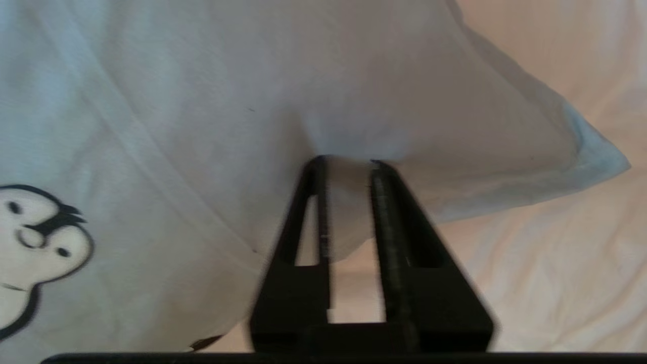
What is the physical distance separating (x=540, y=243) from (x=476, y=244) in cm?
4.7

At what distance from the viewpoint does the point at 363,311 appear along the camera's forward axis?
0.263 meters

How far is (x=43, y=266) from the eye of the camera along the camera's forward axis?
0.137m

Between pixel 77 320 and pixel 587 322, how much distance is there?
33.3 cm

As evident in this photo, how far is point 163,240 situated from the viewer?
147 millimetres

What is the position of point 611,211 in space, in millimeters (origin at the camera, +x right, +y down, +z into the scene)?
(212, 20, 240)

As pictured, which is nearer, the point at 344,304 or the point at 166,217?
the point at 166,217

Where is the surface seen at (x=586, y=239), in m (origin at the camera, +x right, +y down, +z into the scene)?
(0.196, 0.041, 0.243)

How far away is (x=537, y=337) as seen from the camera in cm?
25.3

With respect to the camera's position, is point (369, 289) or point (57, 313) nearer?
point (57, 313)

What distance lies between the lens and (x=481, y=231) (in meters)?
0.251

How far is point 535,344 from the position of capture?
0.253 metres

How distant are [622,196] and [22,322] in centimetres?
37.0

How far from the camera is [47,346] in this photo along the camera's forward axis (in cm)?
14.9

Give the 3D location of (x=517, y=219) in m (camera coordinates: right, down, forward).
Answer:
(0.145, 0.027, 0.247)

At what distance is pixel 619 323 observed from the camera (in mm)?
247

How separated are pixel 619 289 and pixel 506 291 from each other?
82 millimetres

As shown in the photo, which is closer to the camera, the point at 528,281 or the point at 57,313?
the point at 57,313

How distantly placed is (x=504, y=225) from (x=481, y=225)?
17 millimetres

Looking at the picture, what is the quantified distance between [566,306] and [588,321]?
20 mm

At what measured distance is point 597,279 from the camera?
0.245 meters
